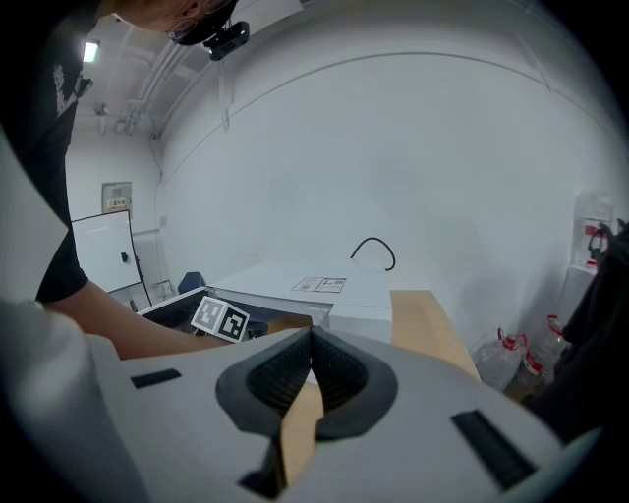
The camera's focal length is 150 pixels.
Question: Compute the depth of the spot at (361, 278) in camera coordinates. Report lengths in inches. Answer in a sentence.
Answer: The depth is 11.4 in.

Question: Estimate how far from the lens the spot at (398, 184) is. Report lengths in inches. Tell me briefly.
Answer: 22.7 in.

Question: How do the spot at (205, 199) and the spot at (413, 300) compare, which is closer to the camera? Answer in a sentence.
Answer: The nearer one is the spot at (413, 300).

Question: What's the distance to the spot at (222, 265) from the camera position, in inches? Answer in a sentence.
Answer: That's 44.4 in.

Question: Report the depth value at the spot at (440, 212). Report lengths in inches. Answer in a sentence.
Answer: I'd estimate 21.0 in.

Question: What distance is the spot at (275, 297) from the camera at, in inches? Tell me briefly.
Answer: Somewhere near 10.0 in.

